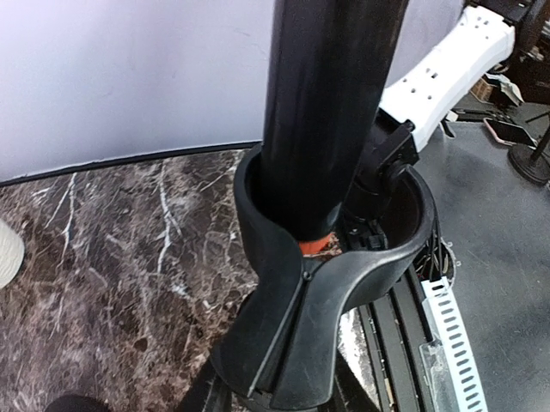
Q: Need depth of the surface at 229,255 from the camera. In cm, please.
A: Approximately 34.7 cm.
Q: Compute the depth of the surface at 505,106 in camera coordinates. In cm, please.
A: Approximately 211.5 cm.
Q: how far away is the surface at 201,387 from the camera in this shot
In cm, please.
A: Approximately 6.8 cm.
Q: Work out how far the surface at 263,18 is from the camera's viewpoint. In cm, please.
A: Approximately 36.8 cm.
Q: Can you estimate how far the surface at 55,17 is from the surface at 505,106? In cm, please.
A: Approximately 329.2 cm.
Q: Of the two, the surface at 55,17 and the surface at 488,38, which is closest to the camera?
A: The surface at 488,38.
